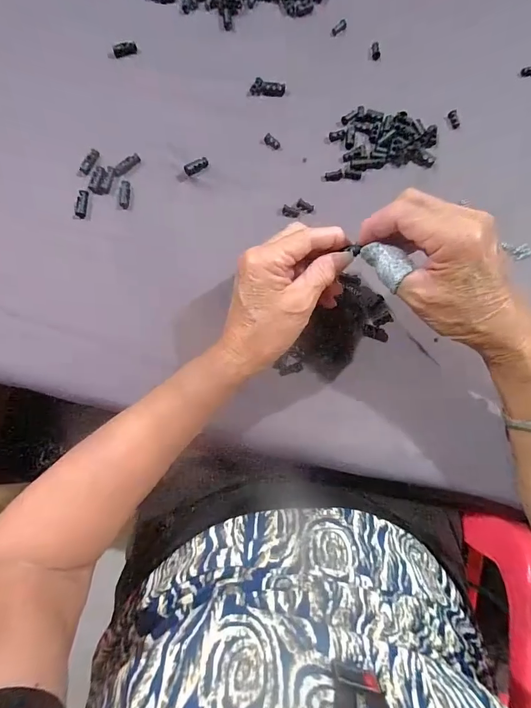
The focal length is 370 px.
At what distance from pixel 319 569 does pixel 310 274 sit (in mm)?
219

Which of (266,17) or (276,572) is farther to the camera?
(266,17)

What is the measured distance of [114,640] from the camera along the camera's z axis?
0.299 m

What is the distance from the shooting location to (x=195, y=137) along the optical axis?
0.375 metres

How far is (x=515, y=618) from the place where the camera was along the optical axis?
33.3cm

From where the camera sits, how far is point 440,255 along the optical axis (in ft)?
0.767

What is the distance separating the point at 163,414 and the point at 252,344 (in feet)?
0.265

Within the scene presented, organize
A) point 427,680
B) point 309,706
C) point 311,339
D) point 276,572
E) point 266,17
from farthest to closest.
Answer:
point 266,17 > point 311,339 > point 276,572 > point 427,680 > point 309,706

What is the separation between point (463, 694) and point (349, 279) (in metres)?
0.294

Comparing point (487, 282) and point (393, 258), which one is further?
point (393, 258)

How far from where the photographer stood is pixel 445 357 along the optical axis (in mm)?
326

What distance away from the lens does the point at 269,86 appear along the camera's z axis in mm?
371

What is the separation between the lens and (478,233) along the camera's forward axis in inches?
8.66

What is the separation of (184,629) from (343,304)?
26.7cm

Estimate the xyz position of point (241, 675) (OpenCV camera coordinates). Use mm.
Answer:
(-12, 168, 194)

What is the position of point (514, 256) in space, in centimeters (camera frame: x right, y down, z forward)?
(23.7, -9.3, 35.0)

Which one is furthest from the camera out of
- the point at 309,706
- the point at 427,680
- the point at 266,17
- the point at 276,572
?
the point at 266,17

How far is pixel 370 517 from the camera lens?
31.8cm

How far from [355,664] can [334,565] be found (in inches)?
2.69

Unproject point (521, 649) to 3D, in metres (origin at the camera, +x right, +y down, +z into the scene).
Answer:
(0.220, 0.253, 0.321)

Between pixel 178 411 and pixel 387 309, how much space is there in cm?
20.5

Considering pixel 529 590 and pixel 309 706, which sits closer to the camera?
pixel 309 706

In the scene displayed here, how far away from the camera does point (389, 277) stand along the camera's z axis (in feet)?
0.842
